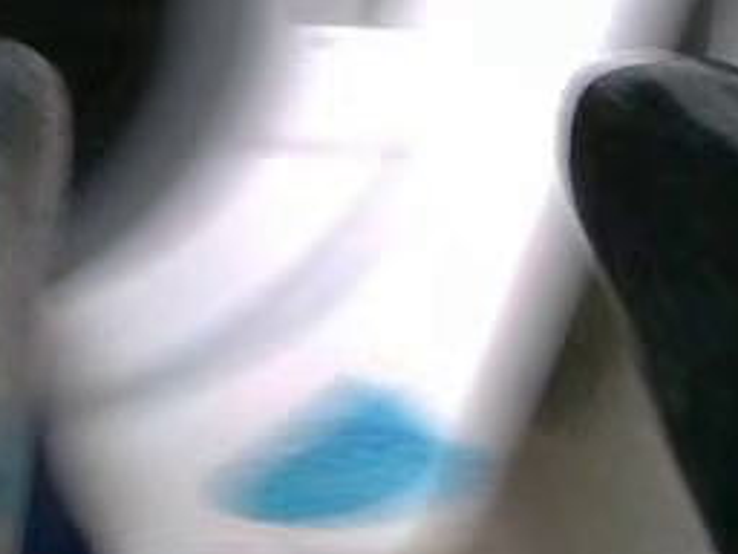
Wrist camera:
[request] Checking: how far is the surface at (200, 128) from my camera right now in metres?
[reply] 0.367m
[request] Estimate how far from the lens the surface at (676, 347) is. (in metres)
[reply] 0.088m
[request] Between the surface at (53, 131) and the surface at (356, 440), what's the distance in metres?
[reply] 0.406m
